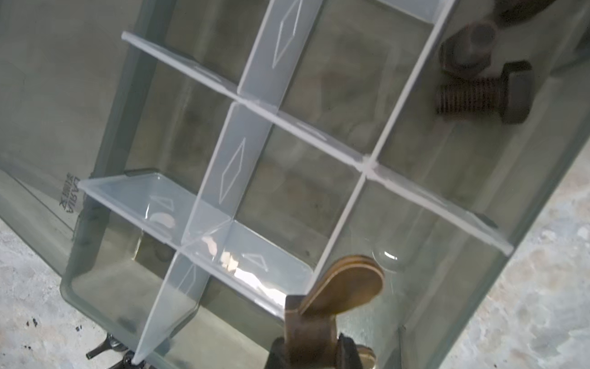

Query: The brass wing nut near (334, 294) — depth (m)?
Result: About 0.093 metres
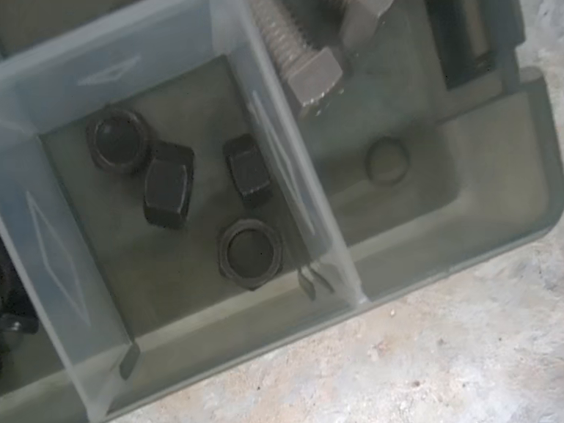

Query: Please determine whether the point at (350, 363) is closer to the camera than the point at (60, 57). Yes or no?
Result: No
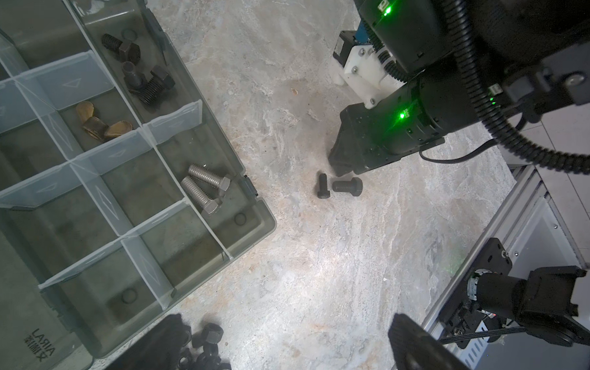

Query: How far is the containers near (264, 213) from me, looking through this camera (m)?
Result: About 0.263 metres
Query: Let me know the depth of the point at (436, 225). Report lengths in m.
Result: About 0.407 metres
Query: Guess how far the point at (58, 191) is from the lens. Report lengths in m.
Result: About 0.207 metres
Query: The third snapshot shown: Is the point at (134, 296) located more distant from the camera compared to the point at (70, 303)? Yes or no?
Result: Yes
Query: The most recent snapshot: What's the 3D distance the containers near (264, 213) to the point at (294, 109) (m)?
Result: About 0.154 metres
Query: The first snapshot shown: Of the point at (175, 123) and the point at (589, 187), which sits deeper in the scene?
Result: The point at (175, 123)
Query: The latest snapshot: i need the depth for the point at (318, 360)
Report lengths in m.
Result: About 0.295 metres
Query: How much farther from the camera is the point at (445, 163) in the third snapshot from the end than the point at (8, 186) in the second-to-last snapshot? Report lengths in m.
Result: 0.041 metres
